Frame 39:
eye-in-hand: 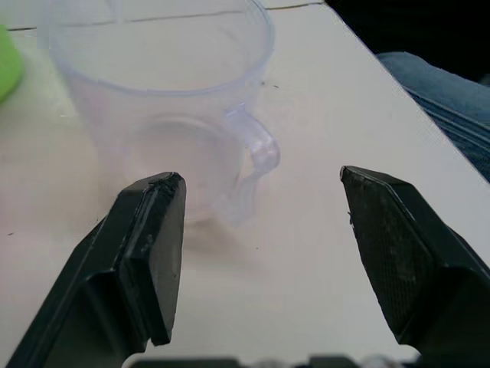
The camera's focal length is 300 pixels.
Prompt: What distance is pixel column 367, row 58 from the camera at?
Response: 299 millimetres

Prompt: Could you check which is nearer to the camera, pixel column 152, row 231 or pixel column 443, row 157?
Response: pixel column 152, row 231

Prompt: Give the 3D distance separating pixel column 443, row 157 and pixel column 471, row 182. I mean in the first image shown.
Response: 25 millimetres

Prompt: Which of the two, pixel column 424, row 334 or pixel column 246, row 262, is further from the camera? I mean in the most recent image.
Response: pixel column 246, row 262

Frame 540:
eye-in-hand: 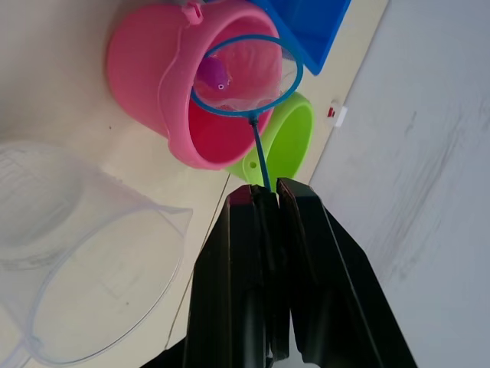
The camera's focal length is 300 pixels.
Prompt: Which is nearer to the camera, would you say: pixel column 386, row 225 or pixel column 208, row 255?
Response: pixel column 208, row 255

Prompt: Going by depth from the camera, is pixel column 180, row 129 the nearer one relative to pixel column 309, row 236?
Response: no

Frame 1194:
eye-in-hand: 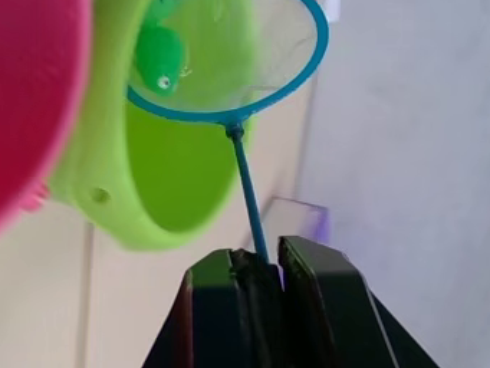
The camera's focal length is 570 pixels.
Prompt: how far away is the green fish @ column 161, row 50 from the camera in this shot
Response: 188 millimetres

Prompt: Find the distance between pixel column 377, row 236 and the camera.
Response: 719 millimetres

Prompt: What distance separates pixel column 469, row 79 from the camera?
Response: 653 millimetres

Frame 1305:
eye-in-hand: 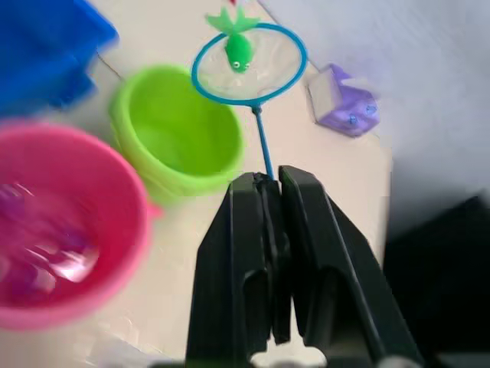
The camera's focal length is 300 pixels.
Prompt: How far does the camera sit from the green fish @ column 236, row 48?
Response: 198 millimetres

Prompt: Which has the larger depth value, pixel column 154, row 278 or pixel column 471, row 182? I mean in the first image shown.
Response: pixel column 471, row 182

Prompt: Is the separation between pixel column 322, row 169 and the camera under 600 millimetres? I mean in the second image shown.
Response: no

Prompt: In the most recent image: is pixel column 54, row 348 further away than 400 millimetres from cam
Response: no

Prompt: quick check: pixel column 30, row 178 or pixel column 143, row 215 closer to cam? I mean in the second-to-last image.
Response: pixel column 30, row 178

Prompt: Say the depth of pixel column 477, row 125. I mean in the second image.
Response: 612 millimetres

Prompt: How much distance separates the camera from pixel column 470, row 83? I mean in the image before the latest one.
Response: 653 millimetres

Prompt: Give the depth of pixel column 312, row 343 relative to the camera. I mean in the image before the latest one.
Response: 65 millimetres

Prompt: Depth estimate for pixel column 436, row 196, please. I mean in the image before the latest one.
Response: 688 millimetres

